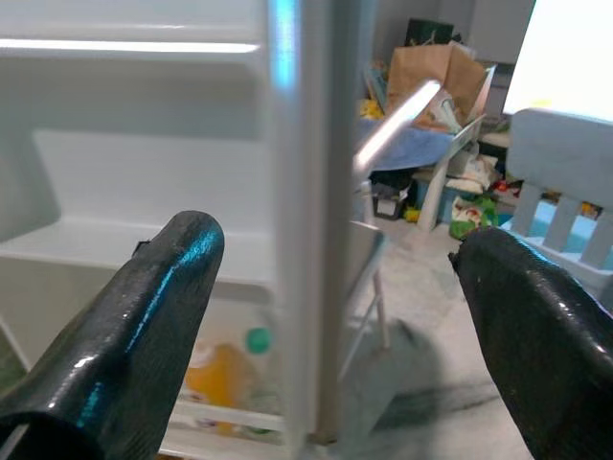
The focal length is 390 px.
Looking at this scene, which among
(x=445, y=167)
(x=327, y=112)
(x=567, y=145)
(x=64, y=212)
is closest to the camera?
(x=327, y=112)

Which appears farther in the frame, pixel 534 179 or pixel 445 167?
pixel 445 167

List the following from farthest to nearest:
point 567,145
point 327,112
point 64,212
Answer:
1. point 567,145
2. point 64,212
3. point 327,112

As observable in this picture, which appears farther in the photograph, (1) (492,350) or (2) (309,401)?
(2) (309,401)

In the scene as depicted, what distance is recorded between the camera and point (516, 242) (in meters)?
0.085

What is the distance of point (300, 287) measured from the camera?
37.1 centimetres

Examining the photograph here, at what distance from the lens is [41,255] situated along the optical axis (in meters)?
0.417

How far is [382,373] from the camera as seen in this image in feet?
3.297

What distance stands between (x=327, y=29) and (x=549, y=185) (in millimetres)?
899

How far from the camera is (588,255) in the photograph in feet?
3.148

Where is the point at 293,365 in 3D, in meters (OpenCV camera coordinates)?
(-0.014, 0.148, 0.412)

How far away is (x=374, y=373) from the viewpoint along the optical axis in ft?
3.293

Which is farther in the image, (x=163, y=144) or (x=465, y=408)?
(x=465, y=408)

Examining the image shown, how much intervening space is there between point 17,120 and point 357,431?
0.862 m

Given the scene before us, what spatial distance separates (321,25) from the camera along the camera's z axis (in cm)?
28.3

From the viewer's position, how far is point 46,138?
0.399m

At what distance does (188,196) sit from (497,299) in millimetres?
363

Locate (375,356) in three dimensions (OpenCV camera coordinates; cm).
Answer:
(18.8, 35.5, 104.8)

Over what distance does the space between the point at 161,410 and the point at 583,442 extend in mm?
71

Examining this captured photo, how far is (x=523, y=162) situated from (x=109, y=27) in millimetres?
998

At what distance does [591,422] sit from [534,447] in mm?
16

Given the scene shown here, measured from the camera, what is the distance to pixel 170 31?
10.47 inches

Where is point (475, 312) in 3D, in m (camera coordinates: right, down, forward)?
(0.041, 0.021, 0.093)
